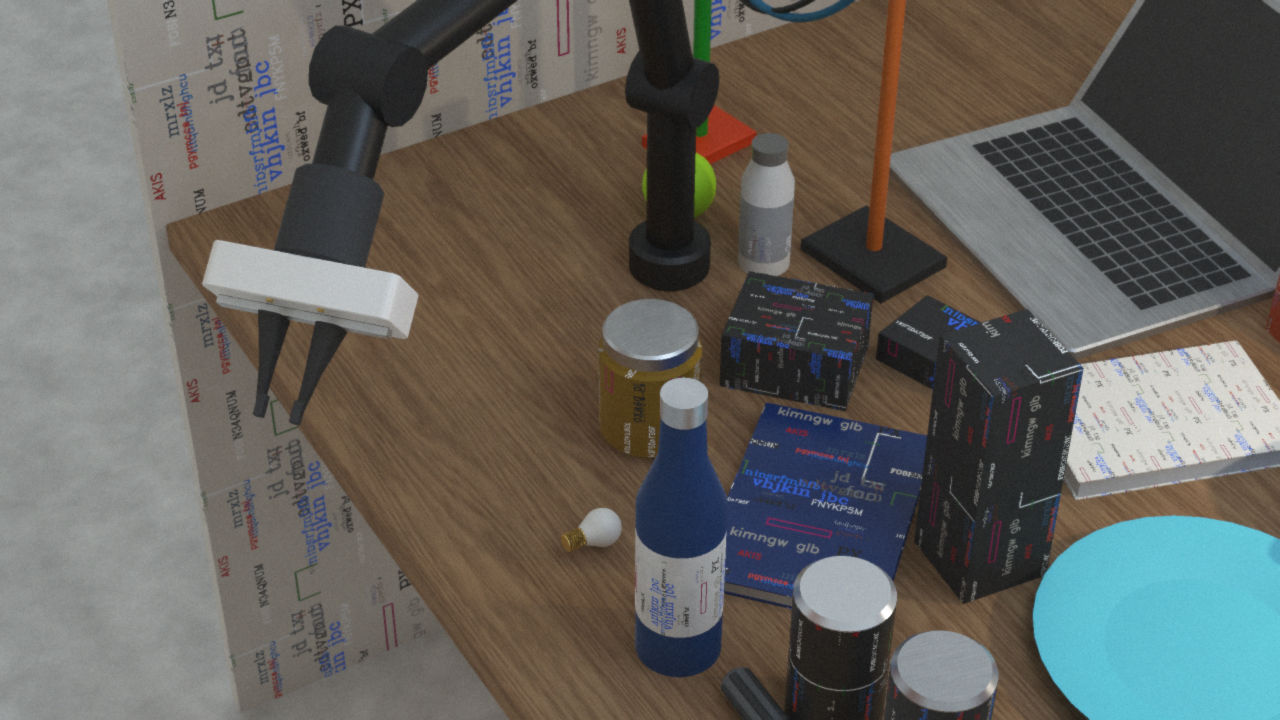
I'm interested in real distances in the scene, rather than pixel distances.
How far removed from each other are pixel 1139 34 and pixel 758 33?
379mm

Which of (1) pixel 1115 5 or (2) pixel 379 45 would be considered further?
(1) pixel 1115 5

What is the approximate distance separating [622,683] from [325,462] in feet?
1.117

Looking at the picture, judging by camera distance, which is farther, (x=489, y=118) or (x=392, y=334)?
(x=489, y=118)

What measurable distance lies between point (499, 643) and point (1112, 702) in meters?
0.419

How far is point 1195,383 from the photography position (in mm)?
1655

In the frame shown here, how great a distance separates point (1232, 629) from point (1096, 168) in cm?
55.0

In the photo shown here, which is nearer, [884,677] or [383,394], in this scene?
[884,677]

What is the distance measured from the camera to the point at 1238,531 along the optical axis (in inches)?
60.23

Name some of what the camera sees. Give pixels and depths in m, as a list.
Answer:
- can (840, 641): 1.323 m
- bottle (766, 207): 1.739 m

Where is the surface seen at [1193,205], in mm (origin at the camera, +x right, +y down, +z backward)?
(483, -135, -1839)

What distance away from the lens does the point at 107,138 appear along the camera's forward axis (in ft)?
10.116

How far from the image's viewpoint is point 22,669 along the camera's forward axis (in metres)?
2.295

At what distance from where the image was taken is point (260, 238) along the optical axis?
1.826 m

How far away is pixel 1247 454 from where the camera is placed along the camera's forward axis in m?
1.592

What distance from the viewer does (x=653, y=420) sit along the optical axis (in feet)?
5.184

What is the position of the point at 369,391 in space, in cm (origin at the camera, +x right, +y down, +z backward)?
(-21.4, 2.5, -167.1)

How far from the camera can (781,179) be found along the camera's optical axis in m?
1.730
